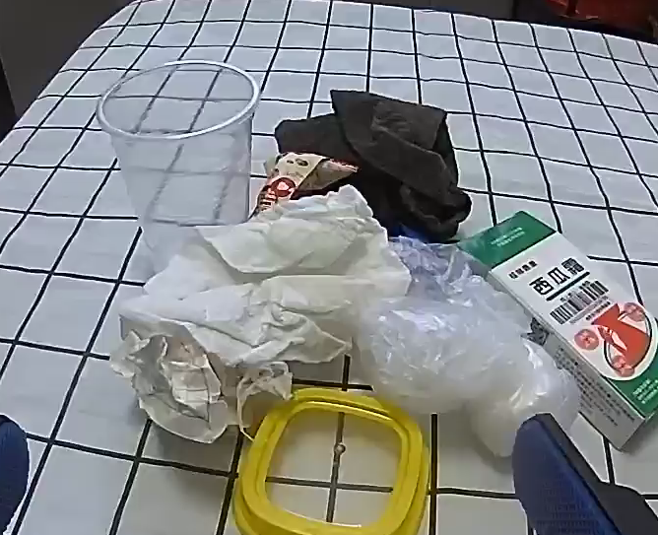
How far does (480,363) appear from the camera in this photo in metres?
0.215

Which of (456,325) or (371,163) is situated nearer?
(456,325)

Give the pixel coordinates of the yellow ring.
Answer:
[334,494]

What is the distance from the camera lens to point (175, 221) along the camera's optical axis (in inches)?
10.73

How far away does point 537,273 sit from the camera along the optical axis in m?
0.269

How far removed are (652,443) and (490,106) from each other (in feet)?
0.914

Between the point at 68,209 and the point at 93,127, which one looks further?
the point at 93,127

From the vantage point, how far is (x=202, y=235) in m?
0.241

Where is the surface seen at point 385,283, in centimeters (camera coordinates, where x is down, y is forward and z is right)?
(0.6, 24.7, 2.3)

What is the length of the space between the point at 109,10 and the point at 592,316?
1.283 metres

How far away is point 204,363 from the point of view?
0.641ft

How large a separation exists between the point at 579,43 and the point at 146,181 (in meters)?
0.459

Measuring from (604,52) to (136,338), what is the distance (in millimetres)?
516

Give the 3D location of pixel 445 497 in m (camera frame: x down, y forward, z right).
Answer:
(0.087, 0.216, 0.046)

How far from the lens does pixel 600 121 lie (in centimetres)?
42.7

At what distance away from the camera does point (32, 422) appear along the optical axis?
0.231 meters

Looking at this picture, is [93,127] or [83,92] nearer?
[93,127]

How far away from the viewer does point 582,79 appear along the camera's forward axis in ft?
1.566
